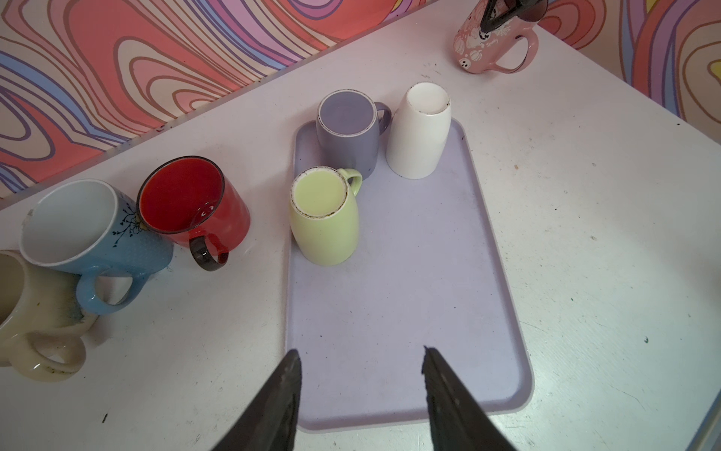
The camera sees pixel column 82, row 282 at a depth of 22.6 cm.
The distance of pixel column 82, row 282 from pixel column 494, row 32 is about 59.1 cm.
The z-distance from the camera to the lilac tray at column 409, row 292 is 31.4 cm.
